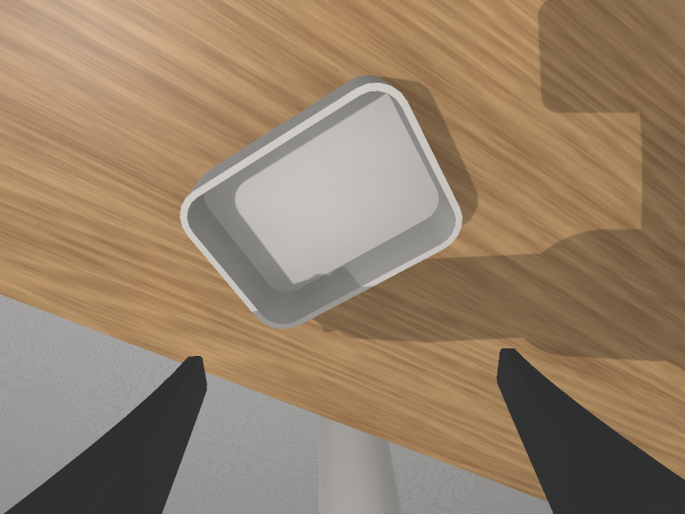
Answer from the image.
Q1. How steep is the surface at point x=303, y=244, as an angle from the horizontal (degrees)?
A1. 0°.

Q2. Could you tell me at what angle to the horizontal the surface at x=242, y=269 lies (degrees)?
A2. 90°.

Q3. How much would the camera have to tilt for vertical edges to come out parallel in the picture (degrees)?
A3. 63°.

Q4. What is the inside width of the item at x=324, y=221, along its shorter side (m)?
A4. 0.06m.

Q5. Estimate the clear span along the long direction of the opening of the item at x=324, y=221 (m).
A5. 0.08m.

